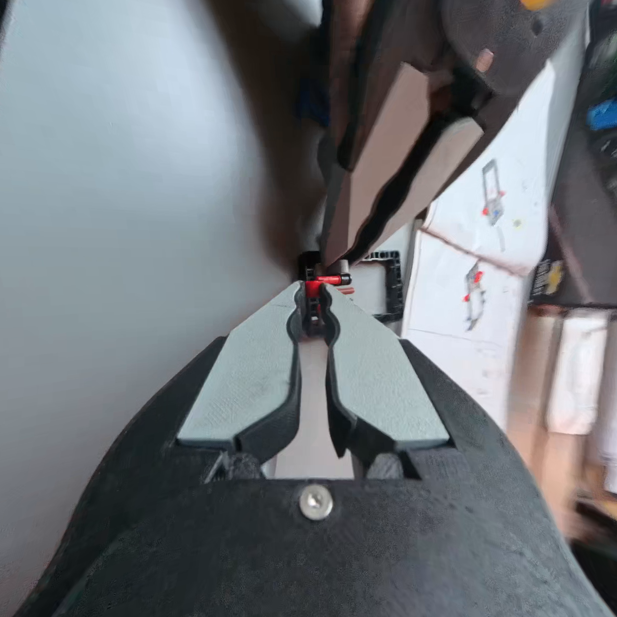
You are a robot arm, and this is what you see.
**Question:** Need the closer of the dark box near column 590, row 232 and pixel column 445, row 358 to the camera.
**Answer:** Pixel column 445, row 358.

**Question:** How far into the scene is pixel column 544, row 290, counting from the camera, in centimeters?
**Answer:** 33.3 cm.

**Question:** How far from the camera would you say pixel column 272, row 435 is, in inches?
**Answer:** 2.7 in.

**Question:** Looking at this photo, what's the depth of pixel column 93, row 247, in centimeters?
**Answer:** 12.9 cm.

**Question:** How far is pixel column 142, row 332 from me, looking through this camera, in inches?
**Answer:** 5.5 in.

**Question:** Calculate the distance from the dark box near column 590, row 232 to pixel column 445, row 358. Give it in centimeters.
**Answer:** 24.6 cm.

